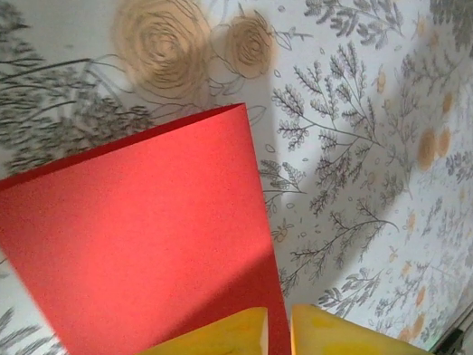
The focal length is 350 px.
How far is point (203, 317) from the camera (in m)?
0.14
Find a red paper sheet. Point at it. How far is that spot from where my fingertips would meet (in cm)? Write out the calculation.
Where the fingertips would meet: pixel (280, 323), depth ≈ 9.4 cm
Red paper sheet: pixel (137, 238), depth ≈ 11.4 cm
Ahead = object depth - fingertip depth = 11.4 - 9.4 = 2.0 cm
Right of the fingertips ≈ -4.6 cm
Down from the fingertips ≈ -2.0 cm
Straight-line distance = √(ahead² + right² + down²) = √(2.0² + (-4.6)² + (-2.0)²) = 5.4 cm
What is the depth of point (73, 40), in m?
0.11
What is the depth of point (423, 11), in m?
0.27
